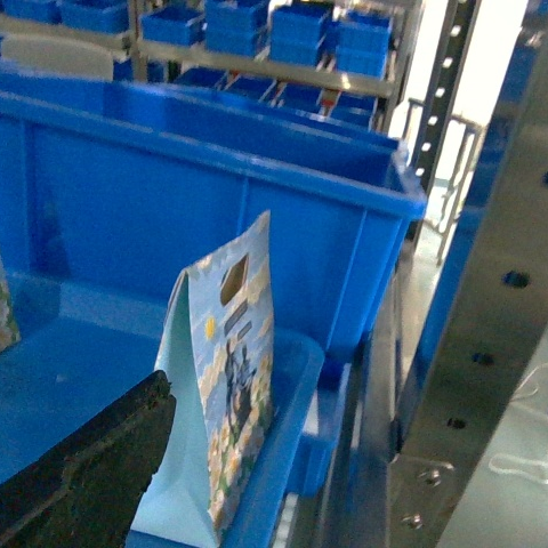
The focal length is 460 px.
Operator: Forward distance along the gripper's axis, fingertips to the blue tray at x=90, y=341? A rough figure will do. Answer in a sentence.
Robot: The approach depth from the fingertips to the blue tray at x=90, y=341 is about 23 cm.
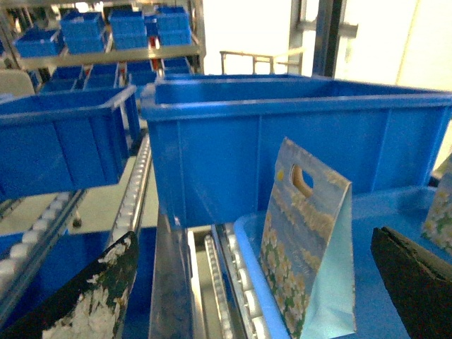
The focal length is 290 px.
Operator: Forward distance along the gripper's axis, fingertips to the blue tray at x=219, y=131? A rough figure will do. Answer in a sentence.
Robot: The approach depth from the fingertips to the blue tray at x=219, y=131 is about 26 cm.
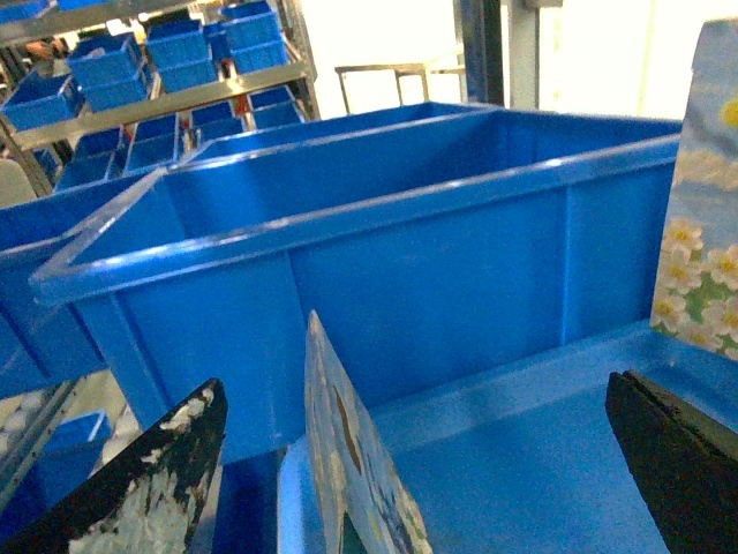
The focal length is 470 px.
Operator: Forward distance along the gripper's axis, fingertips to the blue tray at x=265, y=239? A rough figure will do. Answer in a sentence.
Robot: The approach depth from the fingertips to the blue tray at x=265, y=239 is about 17 cm.
